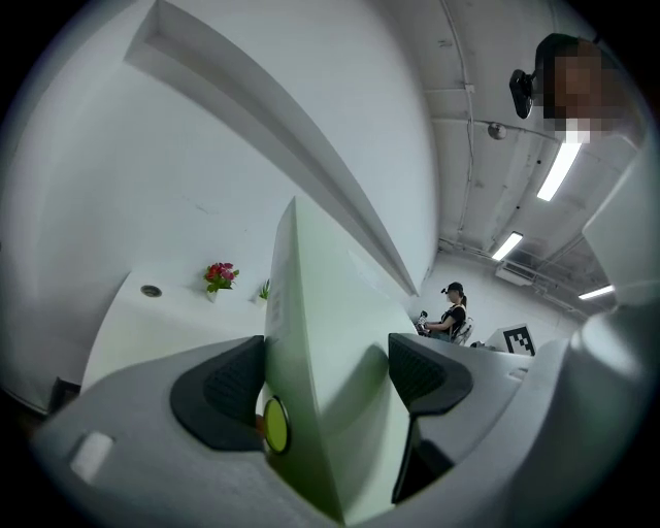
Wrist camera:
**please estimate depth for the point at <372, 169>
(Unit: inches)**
Maybe 30.4 inches.

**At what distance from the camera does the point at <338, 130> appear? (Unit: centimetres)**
Depth: 52.8 centimetres.

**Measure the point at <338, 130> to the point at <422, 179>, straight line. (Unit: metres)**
I get 1.379 metres.

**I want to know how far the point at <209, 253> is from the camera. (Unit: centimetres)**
Roughly 49.7 centimetres from the viewpoint.

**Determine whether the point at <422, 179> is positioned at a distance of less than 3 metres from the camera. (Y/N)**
Y.

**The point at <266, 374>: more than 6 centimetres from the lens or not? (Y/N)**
Y.

